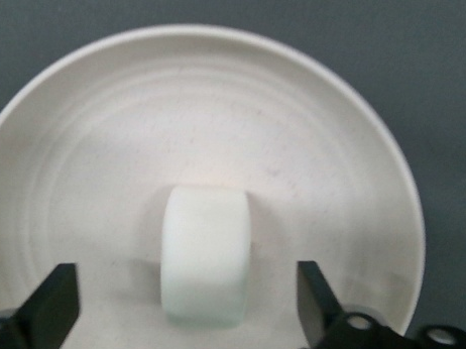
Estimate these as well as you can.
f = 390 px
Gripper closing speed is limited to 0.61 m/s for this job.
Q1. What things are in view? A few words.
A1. Plate, white rounded block, gripper fingers, dark surface

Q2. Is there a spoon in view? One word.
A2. No

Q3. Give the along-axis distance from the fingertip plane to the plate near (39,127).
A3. 1.2 cm

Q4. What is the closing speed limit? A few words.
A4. 0.61 m/s

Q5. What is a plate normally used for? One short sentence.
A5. It is used for holding and serving food.

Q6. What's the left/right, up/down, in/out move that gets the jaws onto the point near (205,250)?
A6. right 0.7 cm, up 1.4 cm, forward 0.8 cm

